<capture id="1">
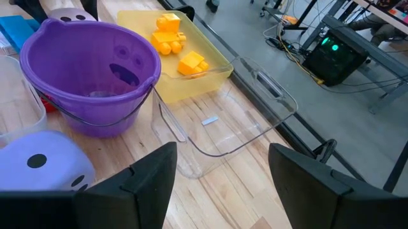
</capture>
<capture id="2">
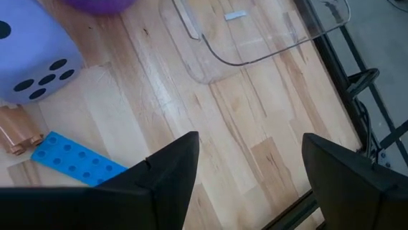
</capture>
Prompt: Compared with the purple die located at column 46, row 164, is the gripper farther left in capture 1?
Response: no

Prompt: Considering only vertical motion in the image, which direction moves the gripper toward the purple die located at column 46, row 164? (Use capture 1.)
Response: down

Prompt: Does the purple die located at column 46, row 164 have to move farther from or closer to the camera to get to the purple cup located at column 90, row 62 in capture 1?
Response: farther

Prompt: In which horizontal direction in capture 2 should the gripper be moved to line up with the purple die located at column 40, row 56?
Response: left

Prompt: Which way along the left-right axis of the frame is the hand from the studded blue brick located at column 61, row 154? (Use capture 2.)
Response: right

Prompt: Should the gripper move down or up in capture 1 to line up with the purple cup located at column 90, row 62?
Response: up

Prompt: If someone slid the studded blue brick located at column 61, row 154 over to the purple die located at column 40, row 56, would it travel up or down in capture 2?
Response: up

